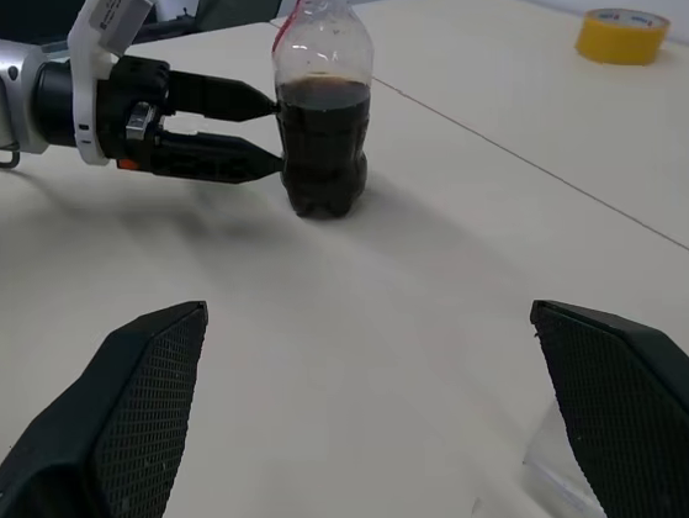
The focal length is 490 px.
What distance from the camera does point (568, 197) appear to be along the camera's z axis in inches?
14.52

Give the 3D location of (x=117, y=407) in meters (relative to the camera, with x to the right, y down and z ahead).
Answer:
(-0.029, 0.019, 0.060)

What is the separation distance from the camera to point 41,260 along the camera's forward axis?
11.82 inches

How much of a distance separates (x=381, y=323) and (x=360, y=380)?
4.0 centimetres

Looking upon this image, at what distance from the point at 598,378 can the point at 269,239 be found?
26.2 cm

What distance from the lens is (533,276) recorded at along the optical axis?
0.30 m

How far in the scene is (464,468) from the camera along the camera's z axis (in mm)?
207

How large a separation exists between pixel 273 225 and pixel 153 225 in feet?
0.27

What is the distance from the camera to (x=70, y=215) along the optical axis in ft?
1.11

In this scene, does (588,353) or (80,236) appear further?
(80,236)

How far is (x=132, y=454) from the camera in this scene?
0.06m

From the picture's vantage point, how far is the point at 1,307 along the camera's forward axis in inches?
10.63

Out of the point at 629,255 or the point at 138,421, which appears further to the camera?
the point at 629,255

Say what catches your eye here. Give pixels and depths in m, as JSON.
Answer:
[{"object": "bottle", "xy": [323, 114], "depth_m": 0.287}]

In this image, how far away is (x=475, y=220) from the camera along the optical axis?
1.136 feet

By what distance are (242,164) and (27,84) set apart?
0.421 feet

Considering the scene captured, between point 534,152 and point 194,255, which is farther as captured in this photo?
point 534,152

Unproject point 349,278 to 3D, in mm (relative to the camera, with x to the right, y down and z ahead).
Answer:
(3, 12, 297)
